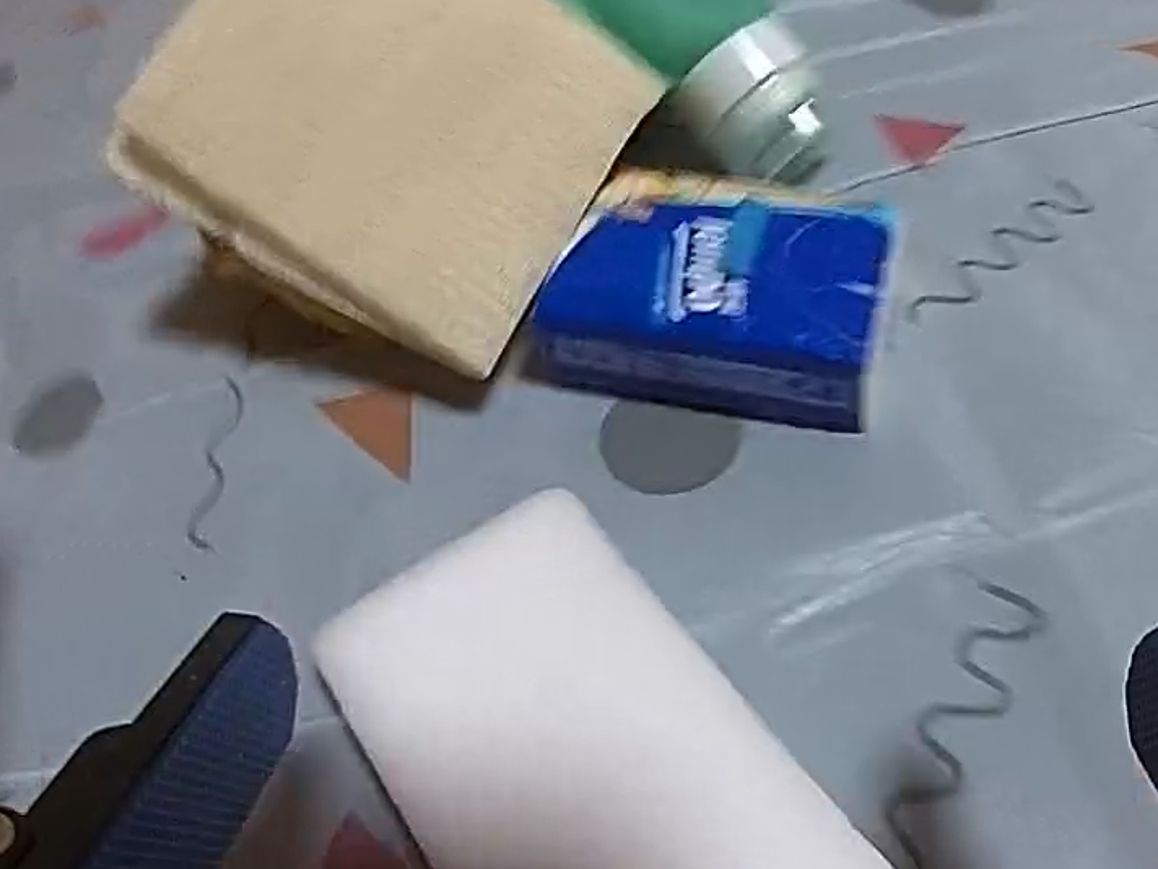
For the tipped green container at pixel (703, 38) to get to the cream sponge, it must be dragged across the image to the left.
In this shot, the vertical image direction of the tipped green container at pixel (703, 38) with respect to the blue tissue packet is up.
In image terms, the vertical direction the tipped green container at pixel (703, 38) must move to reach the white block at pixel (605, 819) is down.
